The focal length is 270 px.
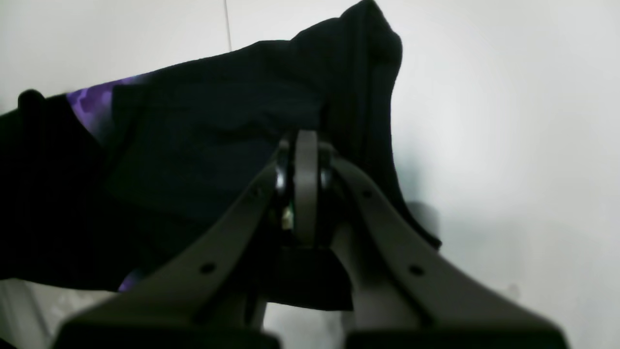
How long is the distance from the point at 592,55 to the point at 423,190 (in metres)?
0.124

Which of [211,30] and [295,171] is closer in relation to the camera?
[295,171]

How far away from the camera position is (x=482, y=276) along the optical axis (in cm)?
17.7

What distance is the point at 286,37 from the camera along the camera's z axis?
7.36 inches

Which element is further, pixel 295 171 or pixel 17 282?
pixel 17 282

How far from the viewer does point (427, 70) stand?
0.565 feet

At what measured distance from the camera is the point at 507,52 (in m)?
0.162

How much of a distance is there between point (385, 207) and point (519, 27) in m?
0.165

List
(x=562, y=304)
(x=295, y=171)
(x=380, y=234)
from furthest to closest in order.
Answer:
(x=562, y=304)
(x=295, y=171)
(x=380, y=234)

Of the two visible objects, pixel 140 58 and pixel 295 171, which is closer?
pixel 295 171

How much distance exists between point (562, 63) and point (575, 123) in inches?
1.46

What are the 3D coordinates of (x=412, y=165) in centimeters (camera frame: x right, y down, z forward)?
(6.9, -0.6, 17.9)

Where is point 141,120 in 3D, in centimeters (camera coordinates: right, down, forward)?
(-13.8, -4.4, 21.5)

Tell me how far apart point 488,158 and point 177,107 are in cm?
22.5

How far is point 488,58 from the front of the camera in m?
0.164

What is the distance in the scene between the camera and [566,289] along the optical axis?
0.168 meters

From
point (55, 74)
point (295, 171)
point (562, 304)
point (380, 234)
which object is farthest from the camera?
point (55, 74)

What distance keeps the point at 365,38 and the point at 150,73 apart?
6.59 inches

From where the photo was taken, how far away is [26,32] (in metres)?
0.237

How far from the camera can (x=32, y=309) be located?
0.864 ft

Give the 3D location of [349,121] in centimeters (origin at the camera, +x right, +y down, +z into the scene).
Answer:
(2.4, -3.3, 16.4)

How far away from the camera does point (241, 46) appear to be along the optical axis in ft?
0.638

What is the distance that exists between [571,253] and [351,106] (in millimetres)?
167
